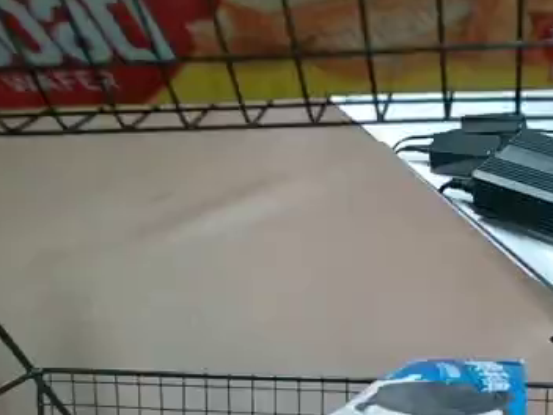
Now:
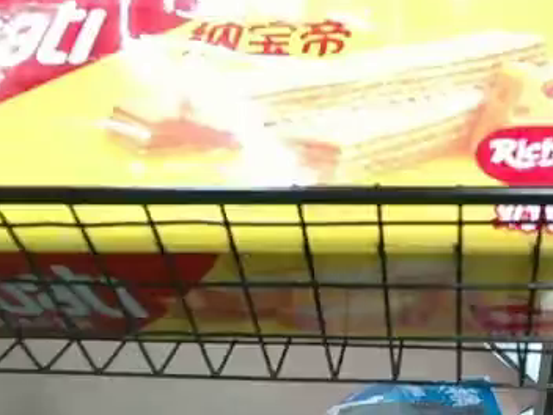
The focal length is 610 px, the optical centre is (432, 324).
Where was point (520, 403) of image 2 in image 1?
out of view
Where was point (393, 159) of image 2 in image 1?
out of view
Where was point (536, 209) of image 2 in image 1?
out of view
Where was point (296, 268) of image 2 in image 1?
out of view
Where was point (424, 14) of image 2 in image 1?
out of view
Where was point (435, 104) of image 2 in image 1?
out of view
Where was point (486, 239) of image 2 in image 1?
out of view
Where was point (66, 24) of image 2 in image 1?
out of view
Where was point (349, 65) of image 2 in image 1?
out of view
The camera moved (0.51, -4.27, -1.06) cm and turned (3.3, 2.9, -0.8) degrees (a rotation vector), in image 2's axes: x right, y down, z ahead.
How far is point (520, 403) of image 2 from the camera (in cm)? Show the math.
Match in image 1: out of view, so can't triangulate
Depth ≈ 57.8 cm
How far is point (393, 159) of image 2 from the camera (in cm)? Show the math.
Match in image 1: out of view, so can't triangulate
Depth ≈ 11.2 cm
